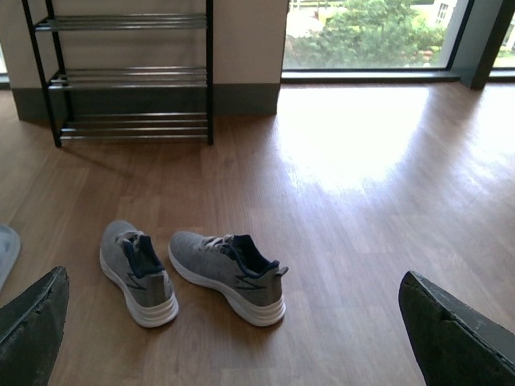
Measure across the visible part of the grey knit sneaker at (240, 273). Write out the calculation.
Physical size: about 25.1 cm
Edge pixels: (180, 232), (284, 303)
Apparent size = sqrt((284 - 180)^2 + (303 - 232)^2) = 126 px
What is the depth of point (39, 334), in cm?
8.2
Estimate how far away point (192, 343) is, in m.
0.673
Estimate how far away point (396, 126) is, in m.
1.395
